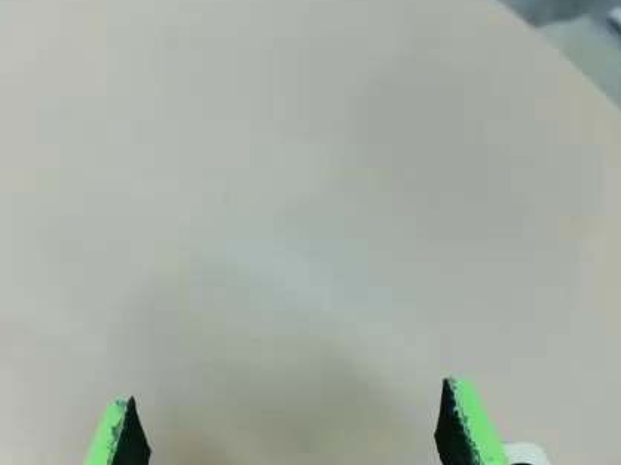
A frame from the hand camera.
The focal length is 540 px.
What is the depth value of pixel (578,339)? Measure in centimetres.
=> 27.2 cm
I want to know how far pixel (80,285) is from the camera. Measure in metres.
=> 0.228 m
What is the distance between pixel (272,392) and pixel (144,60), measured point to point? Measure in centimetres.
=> 17.3 cm
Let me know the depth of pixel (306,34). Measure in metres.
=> 0.271 m
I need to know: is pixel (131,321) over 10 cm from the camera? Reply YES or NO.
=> YES
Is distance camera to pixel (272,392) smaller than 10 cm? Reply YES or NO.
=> NO
